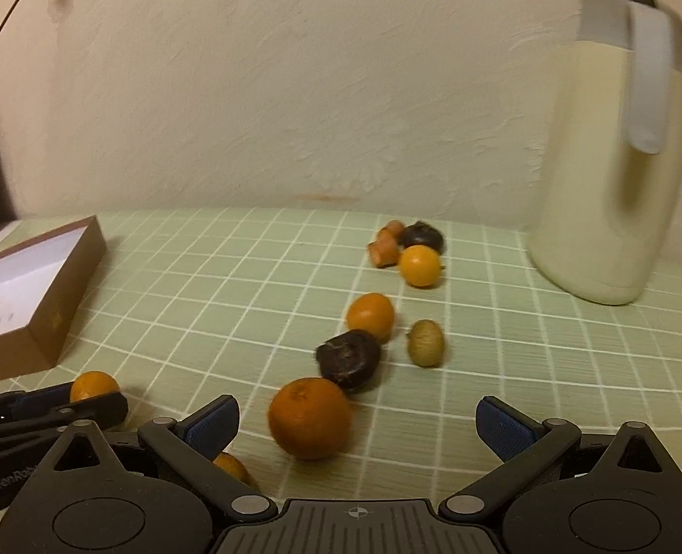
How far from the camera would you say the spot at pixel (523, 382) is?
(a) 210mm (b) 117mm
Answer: a
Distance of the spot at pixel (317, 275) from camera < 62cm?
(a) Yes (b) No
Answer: a
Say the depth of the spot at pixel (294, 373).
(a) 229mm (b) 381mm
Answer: a
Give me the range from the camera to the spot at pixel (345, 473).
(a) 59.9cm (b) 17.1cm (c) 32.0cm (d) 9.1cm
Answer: b
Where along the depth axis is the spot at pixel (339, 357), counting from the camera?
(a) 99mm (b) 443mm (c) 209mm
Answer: c
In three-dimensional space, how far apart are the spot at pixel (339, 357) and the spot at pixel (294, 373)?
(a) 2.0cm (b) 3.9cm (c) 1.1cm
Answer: b
